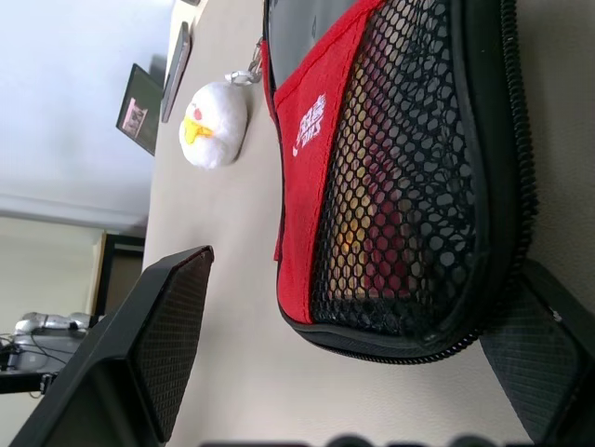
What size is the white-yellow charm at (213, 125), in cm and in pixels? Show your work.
Real size ≈ 6.8 cm
Edges: (201, 166), (226, 83)
Apparent size = √((226 - 201)² + (166 - 83)²) = 87 px
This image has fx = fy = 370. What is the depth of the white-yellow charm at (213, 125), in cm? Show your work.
Depth = focal length · real size / apparent size = 370 · 6.8 / 87 = 28.9 cm
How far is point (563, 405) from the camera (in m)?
0.06
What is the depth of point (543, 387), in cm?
6.7
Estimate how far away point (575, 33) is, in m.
0.09
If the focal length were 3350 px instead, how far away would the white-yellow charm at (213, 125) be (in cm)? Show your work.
Depth = focal length · real size / apparent size = 3350 · 6.8 / 87 = 261.8 cm
